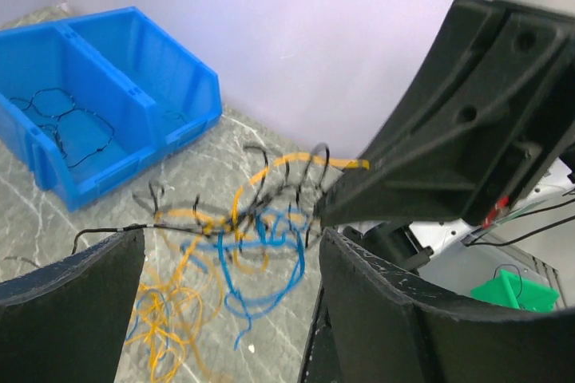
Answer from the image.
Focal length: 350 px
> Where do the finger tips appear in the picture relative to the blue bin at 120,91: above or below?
below
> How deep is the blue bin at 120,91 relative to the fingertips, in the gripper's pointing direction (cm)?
33.4
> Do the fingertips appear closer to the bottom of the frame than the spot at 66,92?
yes
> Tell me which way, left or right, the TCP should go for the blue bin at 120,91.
left
